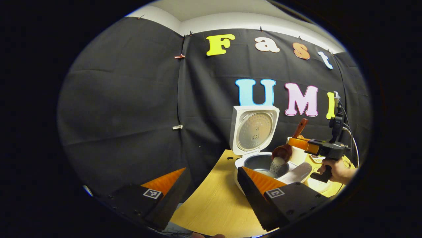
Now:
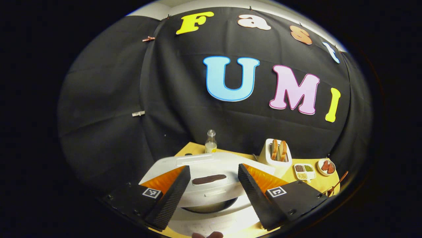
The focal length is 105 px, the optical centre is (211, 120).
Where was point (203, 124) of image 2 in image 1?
hidden
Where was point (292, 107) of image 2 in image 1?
[301, 113]
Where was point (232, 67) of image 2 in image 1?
[257, 87]
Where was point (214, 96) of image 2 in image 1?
hidden
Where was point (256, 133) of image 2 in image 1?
[277, 136]
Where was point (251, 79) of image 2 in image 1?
[271, 96]
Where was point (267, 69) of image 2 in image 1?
[281, 87]
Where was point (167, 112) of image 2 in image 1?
[205, 125]
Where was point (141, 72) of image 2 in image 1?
[178, 89]
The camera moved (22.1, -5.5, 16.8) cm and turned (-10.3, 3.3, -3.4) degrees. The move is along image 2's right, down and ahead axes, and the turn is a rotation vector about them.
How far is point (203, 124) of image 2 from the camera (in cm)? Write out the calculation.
Same point in image 1: hidden, so can't triangulate
Estimated depth ≈ 69.7 cm
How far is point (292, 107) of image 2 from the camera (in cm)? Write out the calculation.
Same point in image 1: (301, 113)
Lens distortion: too large to triangulate
Estimated depth ≈ 49.3 cm
